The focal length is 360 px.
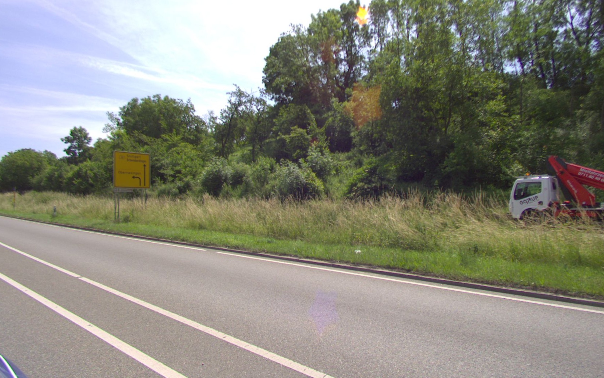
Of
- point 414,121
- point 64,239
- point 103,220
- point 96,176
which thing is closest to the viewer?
point 64,239

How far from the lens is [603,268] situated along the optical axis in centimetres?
633

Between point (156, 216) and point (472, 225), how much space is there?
15.2 m

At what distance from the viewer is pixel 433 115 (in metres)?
29.3

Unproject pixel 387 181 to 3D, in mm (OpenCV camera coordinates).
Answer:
(5515, -494, 23348)

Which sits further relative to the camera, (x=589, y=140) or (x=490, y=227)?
(x=589, y=140)

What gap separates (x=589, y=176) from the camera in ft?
45.9

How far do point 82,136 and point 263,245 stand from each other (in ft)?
273

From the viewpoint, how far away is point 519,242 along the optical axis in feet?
24.5

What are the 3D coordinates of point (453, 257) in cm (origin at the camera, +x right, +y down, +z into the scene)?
(318, 139, 759)

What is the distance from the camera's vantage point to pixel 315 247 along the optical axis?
951 centimetres

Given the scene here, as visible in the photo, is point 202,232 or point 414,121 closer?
point 202,232

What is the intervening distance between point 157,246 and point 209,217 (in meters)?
4.55

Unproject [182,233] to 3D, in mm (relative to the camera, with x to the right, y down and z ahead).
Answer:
(-4485, 1611, 13567)

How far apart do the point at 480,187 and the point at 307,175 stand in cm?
1172

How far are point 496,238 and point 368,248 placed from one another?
9.57ft

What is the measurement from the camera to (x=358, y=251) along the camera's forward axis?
8.51 metres

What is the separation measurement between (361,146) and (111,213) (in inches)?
1032

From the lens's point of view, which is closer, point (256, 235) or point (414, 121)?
point (256, 235)

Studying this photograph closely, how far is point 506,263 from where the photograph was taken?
22.4ft

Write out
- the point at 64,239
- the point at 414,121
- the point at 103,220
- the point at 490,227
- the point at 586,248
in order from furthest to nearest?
the point at 414,121 → the point at 103,220 → the point at 64,239 → the point at 490,227 → the point at 586,248

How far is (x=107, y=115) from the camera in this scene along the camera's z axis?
69.3m

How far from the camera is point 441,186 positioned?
997 inches
